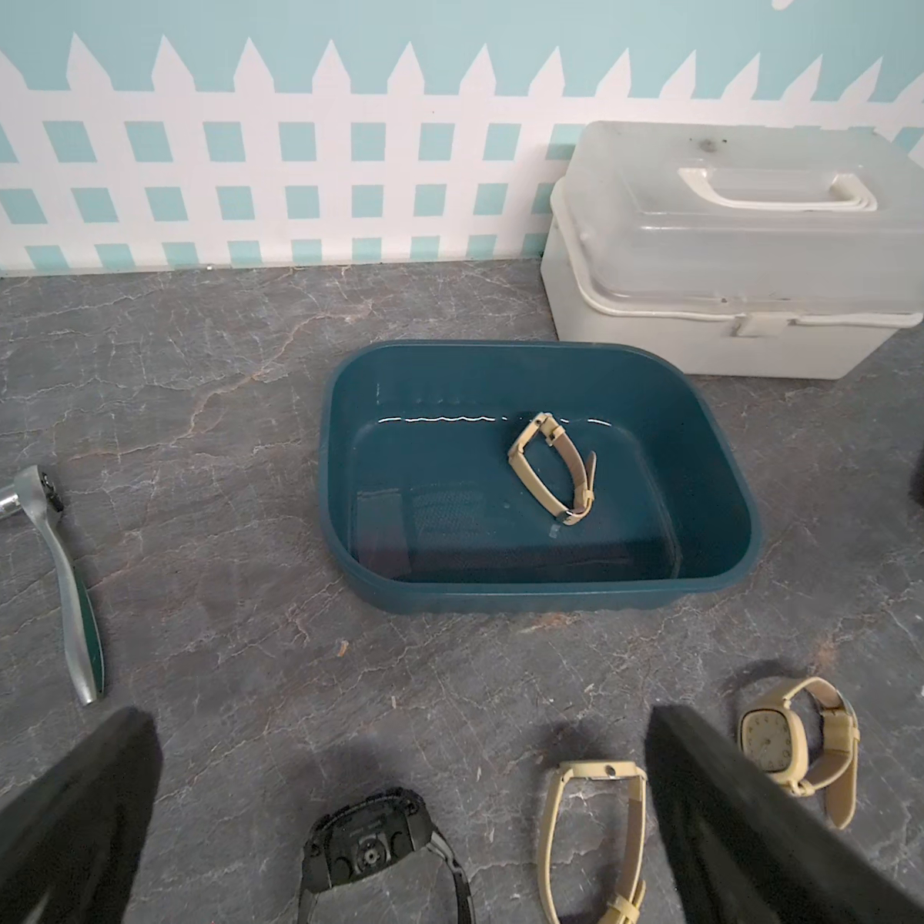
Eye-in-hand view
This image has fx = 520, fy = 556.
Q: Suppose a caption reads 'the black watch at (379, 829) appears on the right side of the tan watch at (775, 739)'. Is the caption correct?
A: no
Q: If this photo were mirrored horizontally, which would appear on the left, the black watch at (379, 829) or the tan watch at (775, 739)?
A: the tan watch
